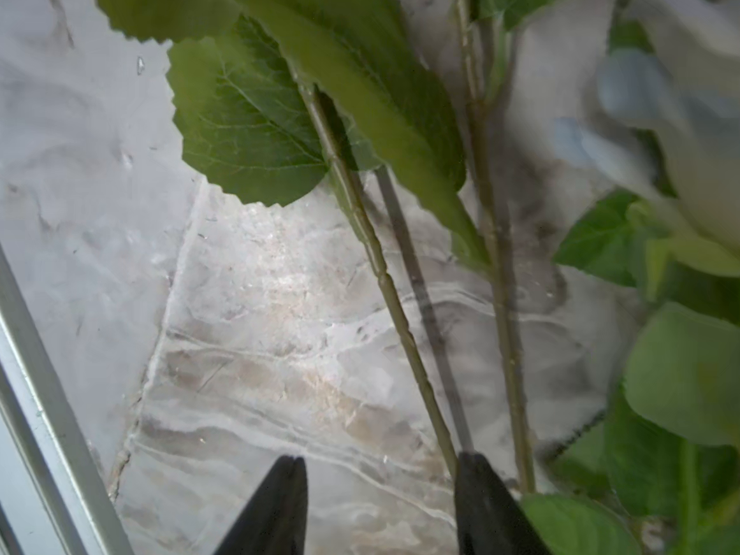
Q1. What distance lies between the green stem located at (x=396, y=315) and the tips of the gripper, in centimetres? Digits only.
A1. 5.6

